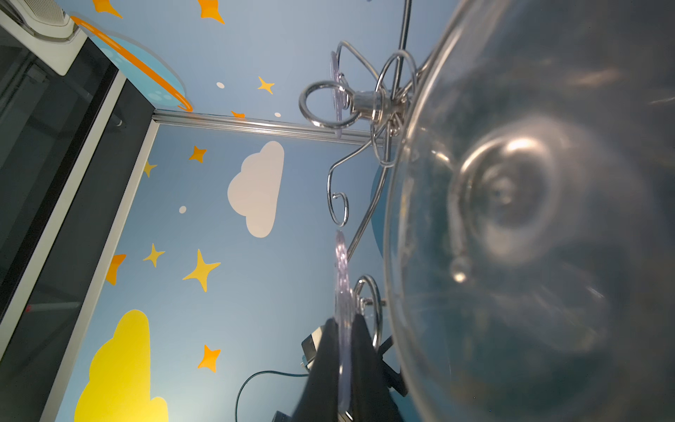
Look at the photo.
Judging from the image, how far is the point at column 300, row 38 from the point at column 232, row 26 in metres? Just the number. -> 0.147
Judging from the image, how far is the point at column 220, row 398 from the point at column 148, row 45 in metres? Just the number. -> 0.823
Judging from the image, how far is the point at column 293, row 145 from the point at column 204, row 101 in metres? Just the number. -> 0.298
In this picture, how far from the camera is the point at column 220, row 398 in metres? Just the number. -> 0.588
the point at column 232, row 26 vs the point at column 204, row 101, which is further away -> point at column 204, row 101
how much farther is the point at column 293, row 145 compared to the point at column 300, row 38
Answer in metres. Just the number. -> 0.299
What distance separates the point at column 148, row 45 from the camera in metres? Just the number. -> 0.569
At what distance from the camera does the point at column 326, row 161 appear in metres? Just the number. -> 0.825
